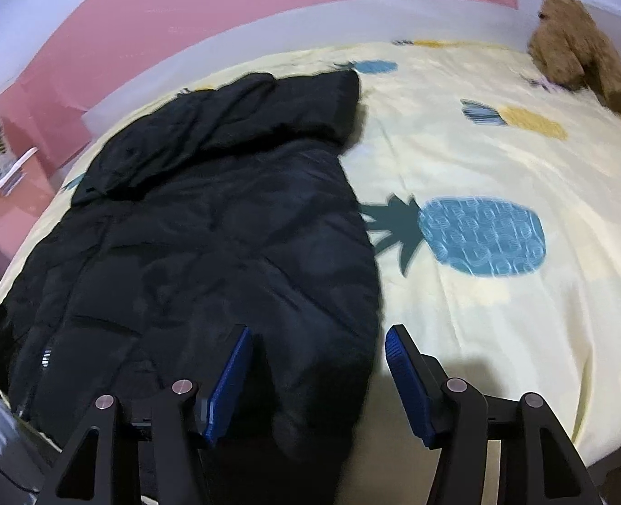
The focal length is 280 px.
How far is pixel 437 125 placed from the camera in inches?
11.92

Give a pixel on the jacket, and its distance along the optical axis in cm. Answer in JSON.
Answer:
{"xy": [205, 228], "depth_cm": 20.0}

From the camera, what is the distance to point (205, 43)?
2.206 feet

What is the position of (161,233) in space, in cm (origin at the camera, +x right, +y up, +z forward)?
(-11.9, 1.6, 20.1)

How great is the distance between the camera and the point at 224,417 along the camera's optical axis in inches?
2.74

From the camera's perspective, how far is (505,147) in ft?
0.810

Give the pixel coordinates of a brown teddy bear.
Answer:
(578, 42)

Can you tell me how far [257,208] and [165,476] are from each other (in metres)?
0.172

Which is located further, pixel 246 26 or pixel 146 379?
pixel 246 26

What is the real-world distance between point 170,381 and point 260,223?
4.29 inches

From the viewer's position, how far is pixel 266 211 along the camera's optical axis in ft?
0.606

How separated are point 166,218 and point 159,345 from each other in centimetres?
11.7

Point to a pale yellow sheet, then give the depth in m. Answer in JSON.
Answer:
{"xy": [501, 160], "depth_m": 0.233}

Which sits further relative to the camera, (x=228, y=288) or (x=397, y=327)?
(x=228, y=288)

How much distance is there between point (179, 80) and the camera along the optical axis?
76.3 centimetres

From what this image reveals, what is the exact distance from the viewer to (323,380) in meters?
0.106

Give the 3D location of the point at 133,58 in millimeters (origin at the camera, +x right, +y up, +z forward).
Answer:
(-633, 695, 662)

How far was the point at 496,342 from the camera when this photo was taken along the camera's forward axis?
0.127m

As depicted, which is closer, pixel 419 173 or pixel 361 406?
pixel 361 406

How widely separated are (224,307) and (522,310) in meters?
0.174
